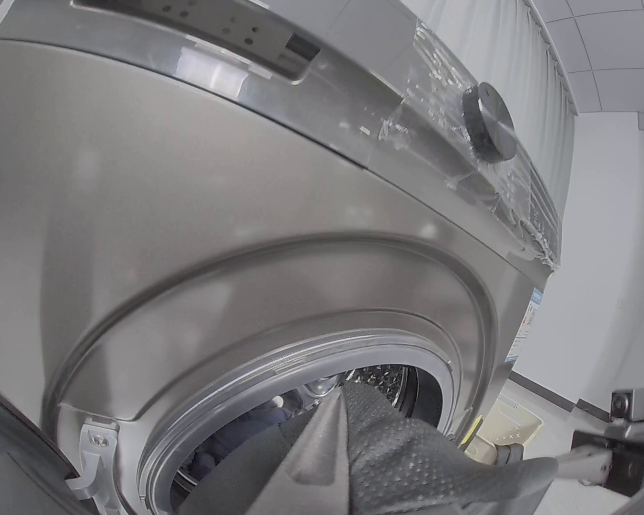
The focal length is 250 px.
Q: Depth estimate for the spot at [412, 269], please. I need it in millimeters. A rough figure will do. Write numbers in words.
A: one hundred sixty millimetres
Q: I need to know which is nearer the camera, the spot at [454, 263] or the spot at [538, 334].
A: the spot at [454, 263]
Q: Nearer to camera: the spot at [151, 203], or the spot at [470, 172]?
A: the spot at [151, 203]
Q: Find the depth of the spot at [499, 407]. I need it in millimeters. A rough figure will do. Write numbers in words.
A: seven hundred nine millimetres
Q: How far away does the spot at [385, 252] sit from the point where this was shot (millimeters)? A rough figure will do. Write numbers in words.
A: one hundred forty-eight millimetres
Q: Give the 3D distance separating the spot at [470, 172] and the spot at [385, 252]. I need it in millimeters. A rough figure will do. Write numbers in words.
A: eighty-two millimetres
